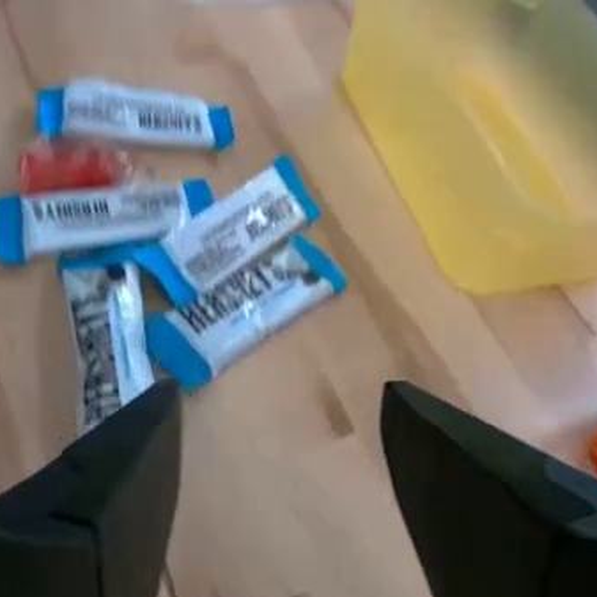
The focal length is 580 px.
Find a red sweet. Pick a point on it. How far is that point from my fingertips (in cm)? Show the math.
Where the fingertips would meet: at (300, 414), depth: about 10.9 cm
Red sweet: at (62, 165), depth: about 24.3 cm
Ahead = object depth - fingertip depth = 24.3 - 10.9 = 13.4 cm
Right of the fingertips: about -8.7 cm
Down from the fingertips: about -8.2 cm
Distance = sqrt(ahead^2 + right^2 + down^2) = sqrt(13.4^2 + (-8.7)^2 + (-8.2)^2) = 18.0 cm
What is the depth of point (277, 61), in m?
0.338
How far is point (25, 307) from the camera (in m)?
0.222
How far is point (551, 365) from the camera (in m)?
0.263
